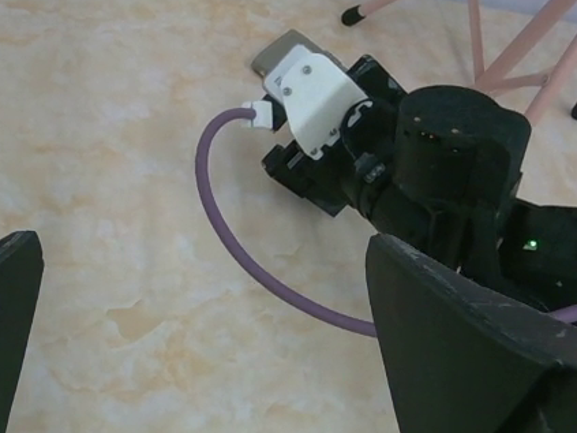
Query: Would you say pixel [280, 191] or pixel [486, 385] is farther from the camera?
(A) pixel [280, 191] (B) pixel [486, 385]
Result: A
Query: Compare the depth of pixel [42, 26] and pixel [519, 295]; which is closer to the camera?
(A) pixel [42, 26] (B) pixel [519, 295]
Result: B
Query: What's the depth to pixel [418, 279]?
(A) 78 mm (B) 119 mm
Result: B
